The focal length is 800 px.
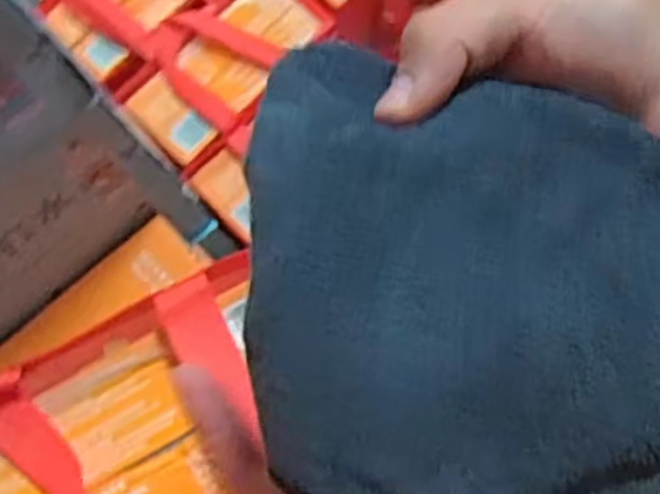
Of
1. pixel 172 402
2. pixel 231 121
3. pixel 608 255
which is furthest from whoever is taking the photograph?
pixel 231 121

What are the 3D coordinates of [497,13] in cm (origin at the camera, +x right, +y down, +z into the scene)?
(5.1, -7.0, 24.3)

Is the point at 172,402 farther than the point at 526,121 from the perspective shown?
Yes

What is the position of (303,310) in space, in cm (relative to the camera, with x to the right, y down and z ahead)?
(-0.7, 1.8, 22.7)

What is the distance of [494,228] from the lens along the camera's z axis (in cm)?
23.8

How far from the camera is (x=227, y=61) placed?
1077 mm

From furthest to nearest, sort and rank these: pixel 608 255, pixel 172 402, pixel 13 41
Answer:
1. pixel 13 41
2. pixel 172 402
3. pixel 608 255

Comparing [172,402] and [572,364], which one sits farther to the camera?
[172,402]

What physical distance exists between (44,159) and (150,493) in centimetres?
37.9

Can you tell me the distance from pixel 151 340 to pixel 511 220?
0.889ft

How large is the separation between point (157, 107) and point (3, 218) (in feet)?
1.20

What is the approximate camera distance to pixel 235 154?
3.432ft

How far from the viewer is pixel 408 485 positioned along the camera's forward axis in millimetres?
234

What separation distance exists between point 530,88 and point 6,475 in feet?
1.16

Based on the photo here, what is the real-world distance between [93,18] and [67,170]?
429 mm

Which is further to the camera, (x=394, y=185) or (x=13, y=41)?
(x=13, y=41)

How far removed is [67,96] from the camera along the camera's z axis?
2.218 feet

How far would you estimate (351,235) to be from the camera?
0.23m

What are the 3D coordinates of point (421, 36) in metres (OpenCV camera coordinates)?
(0.028, -0.061, 0.238)

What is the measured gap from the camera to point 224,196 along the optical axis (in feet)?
3.41

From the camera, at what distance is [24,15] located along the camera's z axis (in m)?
0.59

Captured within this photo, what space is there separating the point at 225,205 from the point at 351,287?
0.82 m

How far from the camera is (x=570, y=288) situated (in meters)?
0.24
